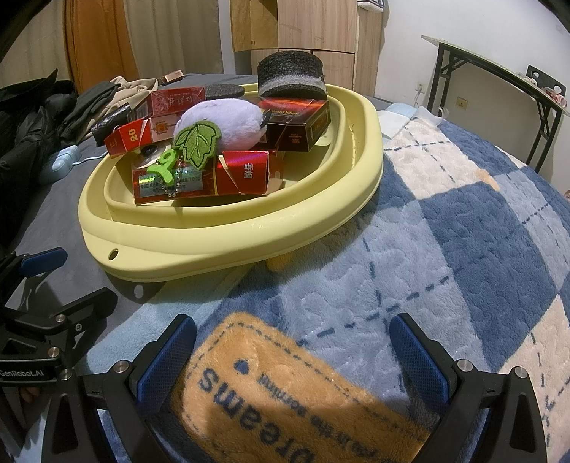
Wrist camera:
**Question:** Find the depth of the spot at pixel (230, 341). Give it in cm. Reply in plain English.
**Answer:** As far as I can tell, the spot at pixel (230, 341) is 10.1 cm from the camera.

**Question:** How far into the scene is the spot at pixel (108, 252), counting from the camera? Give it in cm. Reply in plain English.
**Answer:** The spot at pixel (108, 252) is at a depth of 10.4 cm.

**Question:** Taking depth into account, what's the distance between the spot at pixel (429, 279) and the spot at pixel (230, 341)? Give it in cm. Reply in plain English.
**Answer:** distance from the spot at pixel (429, 279) to the spot at pixel (230, 341) is roughly 11.2 cm

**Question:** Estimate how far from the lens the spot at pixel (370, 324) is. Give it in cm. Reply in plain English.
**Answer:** The spot at pixel (370, 324) has a depth from the camera of 10.2 cm.

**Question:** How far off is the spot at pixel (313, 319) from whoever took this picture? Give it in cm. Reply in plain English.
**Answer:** The camera sees the spot at pixel (313, 319) at a depth of 10.6 cm.

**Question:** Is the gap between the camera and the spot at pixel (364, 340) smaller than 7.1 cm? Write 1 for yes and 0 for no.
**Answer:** 0

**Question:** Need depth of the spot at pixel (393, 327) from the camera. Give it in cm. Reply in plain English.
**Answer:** The spot at pixel (393, 327) appears at a camera distance of 9.4 cm.

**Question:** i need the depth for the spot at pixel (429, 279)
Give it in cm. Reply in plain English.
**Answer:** The distance between the camera and the spot at pixel (429, 279) comes out to 11.3 cm.

